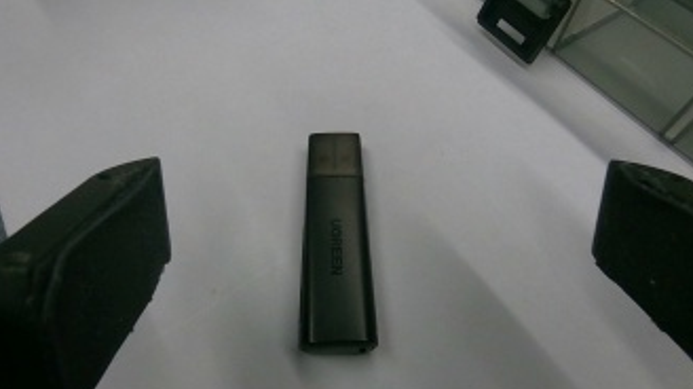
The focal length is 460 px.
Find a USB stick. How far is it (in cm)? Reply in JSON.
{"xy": [336, 313], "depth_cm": 10.7}
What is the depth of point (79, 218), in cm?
6.4
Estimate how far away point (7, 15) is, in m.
0.18
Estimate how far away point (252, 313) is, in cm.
11.6
